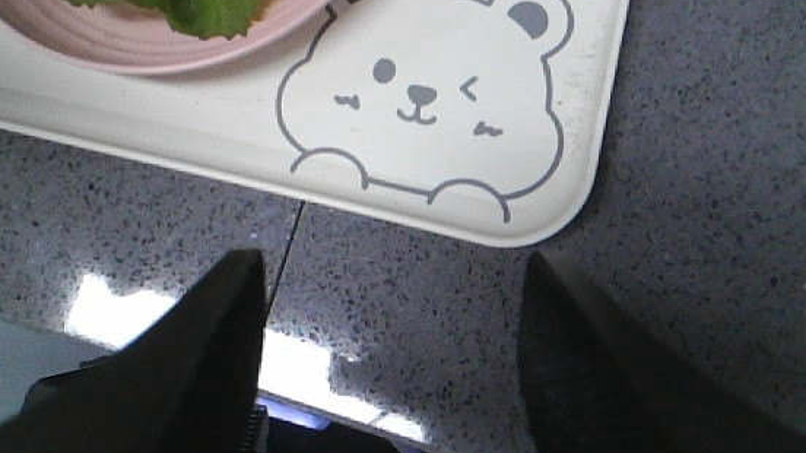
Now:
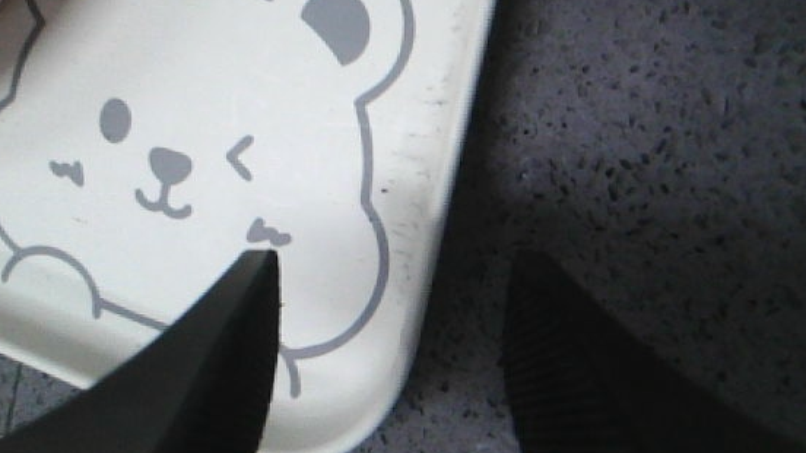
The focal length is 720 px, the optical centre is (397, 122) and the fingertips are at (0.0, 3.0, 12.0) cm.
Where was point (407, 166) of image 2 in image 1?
[573, 89]
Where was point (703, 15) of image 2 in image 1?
[717, 18]
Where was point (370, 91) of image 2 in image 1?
[549, 52]
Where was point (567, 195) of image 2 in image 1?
[658, 104]
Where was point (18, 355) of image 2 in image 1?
[304, 196]
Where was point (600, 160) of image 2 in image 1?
[674, 86]
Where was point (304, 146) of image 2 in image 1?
[510, 81]
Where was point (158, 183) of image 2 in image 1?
[413, 105]
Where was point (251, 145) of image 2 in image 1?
[476, 81]
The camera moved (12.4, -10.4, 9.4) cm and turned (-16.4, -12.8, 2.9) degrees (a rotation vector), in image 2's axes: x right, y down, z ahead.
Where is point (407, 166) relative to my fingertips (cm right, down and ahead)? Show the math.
In image 1: (573, 89)
Lens distortion: small
Without the rotation = (573, 89) rotated by (16.4, 12.8, -2.9) degrees = (767, -155)
Disparity in x = 767 - 407 = 360 px
Pixels from centre = 767 - 397 = 370 px
Depth = (focal length × move right - pixels from centre × move ahead) / disparity = (720 × 12.4 - 370 × 9.4) / 360 = (8928 - 3478) / 360 = 5450 / 360 = 15.1 cm
Right of the camera = (x - centre x) × depth / focal length = (407 - 397) × 15.1 / 720 = 0.2 cm
Down from the camera = (y - centre y) × depth / focal length = (166 - 122) × 15.1 / 720 = 0.9 cm
Offset = (right, down, depth) - fingertips = (0.2, 0.9, 15.1) - (0.0, 3.0, 12.0) = (0.2, -2.1, 3.1) cm
Would closing now pinch that exact spot? no
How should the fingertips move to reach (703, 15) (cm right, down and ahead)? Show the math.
In image 1: (717, 18)
Lens distortion: small
Without the rotation = (717, 18) rotated by (16.4, 12.8, -2.9) degrees = (970, -269)
Disparity in y = -269 - 15 = -284 px
Pixels from centre = -269 - 122 = -391 px
Depth = (focal length × move down - pixels from centre × move ahead) / disparity = (720 × (-10.4) - (-391) × 9.4) / (-284) = (-7488 - (-3675.4)) / (-284) = -3812.6 / (-284) = 13.4 cm
Right of the camera = (x - centre x) × depth / focal length = (703 - 397) × 13.4 / 720 = 5.7 cm
Down from the camera = (y - centre y) × depth / focal length = (15 - 122) × 13.4 / 720 = -2.0 cm
Offset = (right, down, depth) - fingertips = (5.7, -2.0, 13.4) - (0.0, 3.0, 12.0) = (5.7, -5.0, 1.4) cm
Would closing now pinch that exact spot? no
